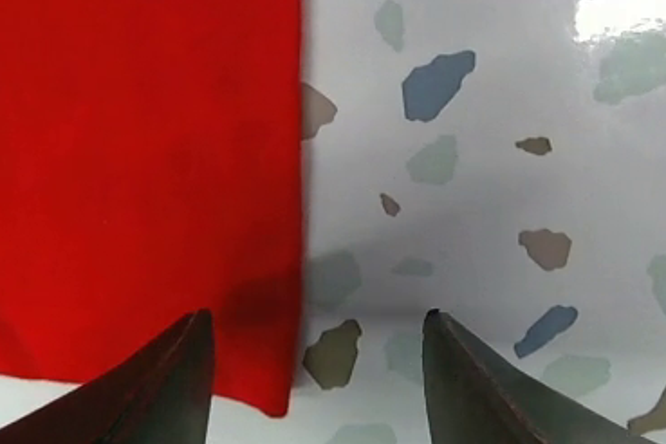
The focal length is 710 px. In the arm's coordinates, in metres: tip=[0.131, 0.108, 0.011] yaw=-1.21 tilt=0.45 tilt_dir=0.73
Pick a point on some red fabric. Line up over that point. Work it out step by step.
Red fabric: pixel (17, 13)
Going straight down, the gripper lands at: (321, 315)
Gap right in the picture ≈ -0.058 m
Gap up in the picture ≈ 0.062 m
Picture right, in the arm's axes = (cos(yaw), sin(yaw)) = (cos(-1.21), sin(-1.21)) = (0.353, -0.936)
Picture up, in the arm's axes = (-sin(yaw), cos(yaw)) = (0.936, 0.353)
Move = gap right × picture right + gap up × picture up = -0.058 × (0.353, -0.936) + 0.062 × (0.936, 0.353) = (0.038, 0.076) m
Goal = tip + move = (0.131, 0.108) + (0.038, 0.076) = (0.169, 0.184) m
Distance to move = √(0.038² + 0.076²) = 0.085 m
Already lined up (within 0.02 m)? 0.085 ≥ 0.02, so no
